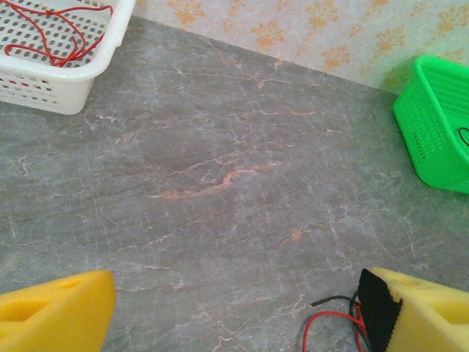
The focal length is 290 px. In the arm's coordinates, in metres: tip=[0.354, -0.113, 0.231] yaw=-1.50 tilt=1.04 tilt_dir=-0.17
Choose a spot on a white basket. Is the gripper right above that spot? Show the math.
White basket: at (31, 83)
Going straight down, the gripper lands at: (151, 326)
Offset right in the image ≈ -0.147 m
Offset up in the image ≈ 0.195 m
Image right, in the arm's axes = (cos(yaw), sin(yaw)) = (cos(-1.50), sin(-1.50)) = (0.071, -0.997)
Image up, in the arm's axes = (-sin(yaw), cos(yaw)) = (0.997, 0.071)
Move = offset right × image right + offset up × image up = -0.147 × (0.071, -0.997) + 0.195 × (0.997, 0.071) = (0.184, 0.160) m
Goal = tip + move = (0.354, -0.113) + (0.184, 0.160) = (0.538, 0.047) m
Length of the move = √(0.184² + 0.160²) = 0.244 m
Lined up (within 0.02 m)? 0.244 ≥ 0.02, so no
